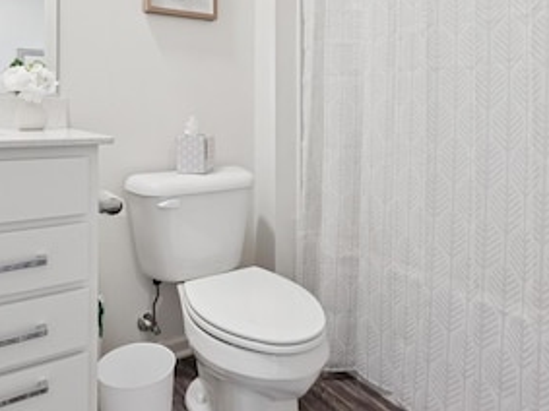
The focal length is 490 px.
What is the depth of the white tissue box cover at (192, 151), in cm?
167.8
